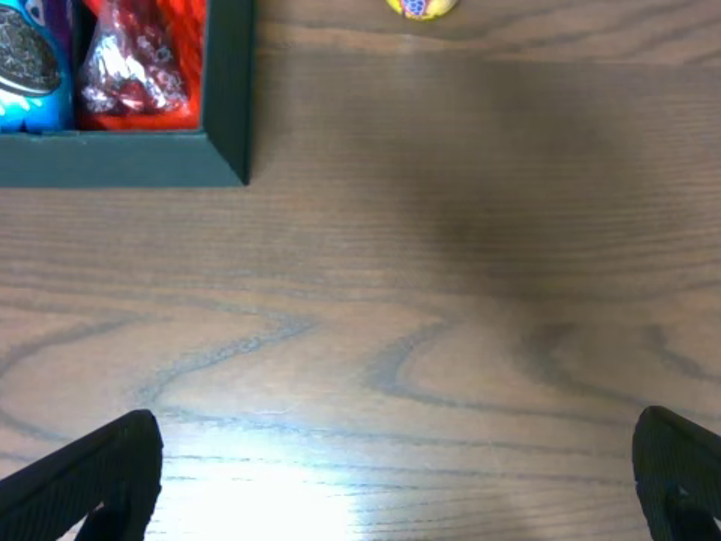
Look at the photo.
the spot at (196, 140) vs the spot at (418, 335) nearer: The spot at (196, 140).
the spot at (305, 421) depth: 0.290 m.
the spot at (703, 469) depth from viewpoint: 0.069 m.
depth to the spot at (161, 340): 0.300 m.
measured distance the spot at (14, 444) to the spot at (341, 143): 0.263 m.
